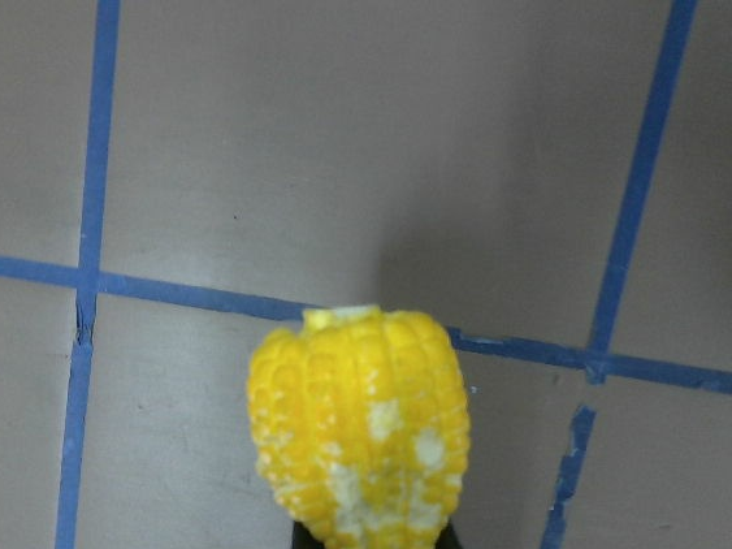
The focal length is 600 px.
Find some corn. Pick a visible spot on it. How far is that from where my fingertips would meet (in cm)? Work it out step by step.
Where the fingertips would meet: pixel (366, 531), depth ~ 16.0 cm
Corn: pixel (358, 397), depth ~ 12.9 cm
Forward = object depth - fingertip depth = 12.9 - 16.0 = -3.1 cm
Right of the fingertips ~ -0.4 cm
Down from the fingertips ~ -4.0 cm
Total distance = sqrt(forward**2 + right**2 + down**2) = sqrt((-3.1)**2 + (-0.4)**2 + (-4.0)**2) = 5.1 cm
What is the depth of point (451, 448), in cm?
13.1
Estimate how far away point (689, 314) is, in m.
0.269
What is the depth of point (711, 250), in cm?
26.3
